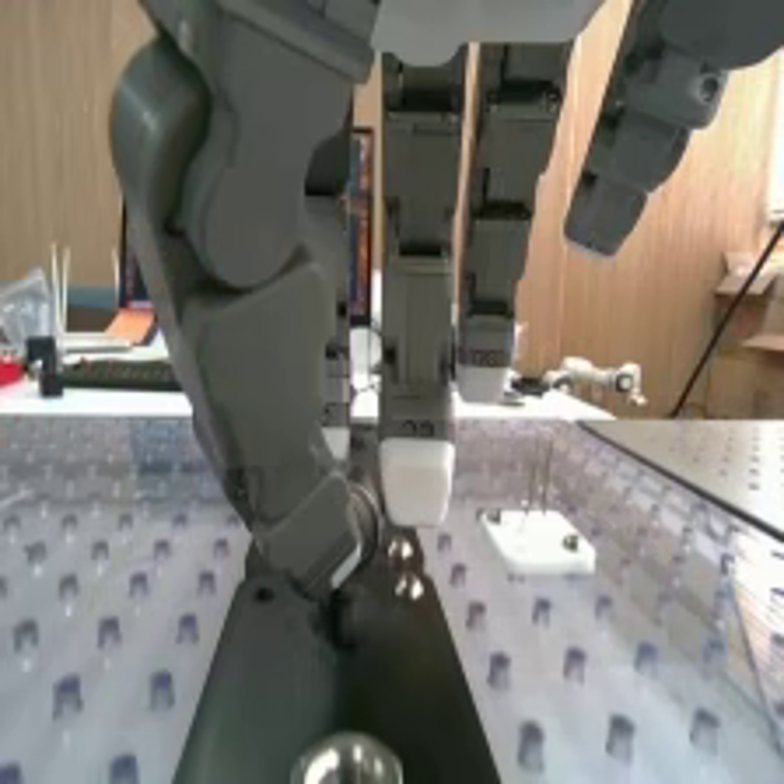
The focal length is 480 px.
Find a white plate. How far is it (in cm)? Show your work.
Position in the image: (540, 540)
Opposite edges: (491, 542), (586, 542)
Size in the image = 586 - 491 = 95 px
True size ~ 4.0 cm
Distance = focal length * true size / size in the image = 480 * 4.0 / 95 = 20.2 cm
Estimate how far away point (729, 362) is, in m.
2.834
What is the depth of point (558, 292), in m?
2.666
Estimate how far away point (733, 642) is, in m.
0.156
